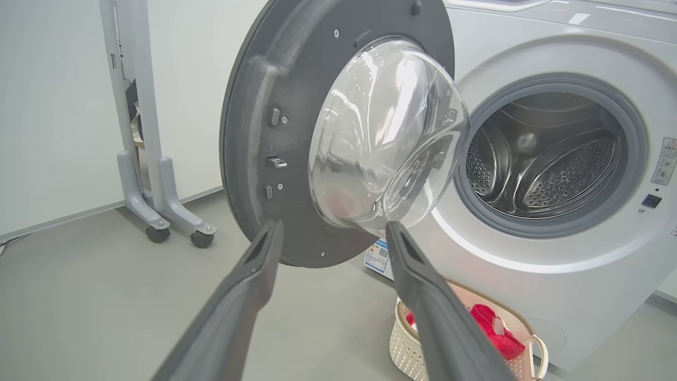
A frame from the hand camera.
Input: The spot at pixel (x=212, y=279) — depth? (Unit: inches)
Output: 23.3 in
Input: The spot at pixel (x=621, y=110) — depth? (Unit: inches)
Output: 16.2 in
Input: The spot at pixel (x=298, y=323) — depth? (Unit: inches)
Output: 22.1 in
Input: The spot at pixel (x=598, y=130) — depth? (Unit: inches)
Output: 17.1 in
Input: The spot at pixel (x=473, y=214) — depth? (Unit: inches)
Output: 22.8 in
